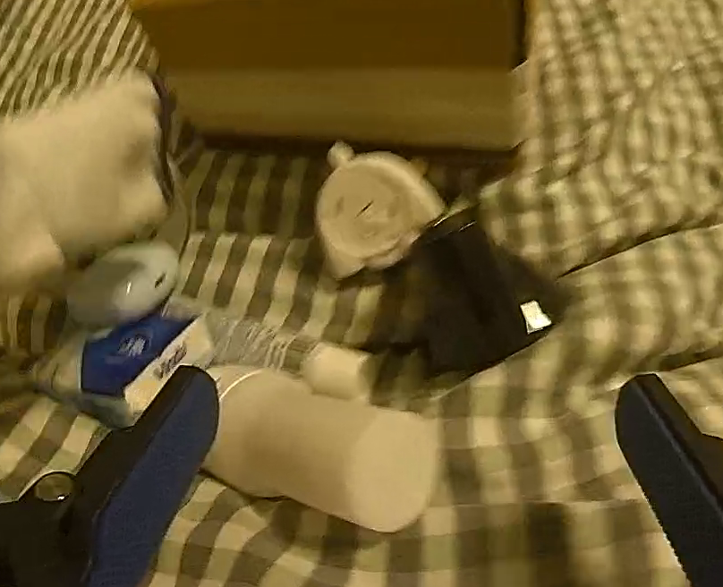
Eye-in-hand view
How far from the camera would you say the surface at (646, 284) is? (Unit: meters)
Roughly 0.197 m
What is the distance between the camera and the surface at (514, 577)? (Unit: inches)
Roughly 4.6 in
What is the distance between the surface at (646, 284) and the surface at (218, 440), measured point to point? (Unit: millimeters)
Roughly 167 mm
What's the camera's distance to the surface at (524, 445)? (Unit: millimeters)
Roughly 161 mm
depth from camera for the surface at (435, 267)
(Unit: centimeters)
Roughly 18.8 cm
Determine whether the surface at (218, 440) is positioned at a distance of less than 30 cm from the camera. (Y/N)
Y
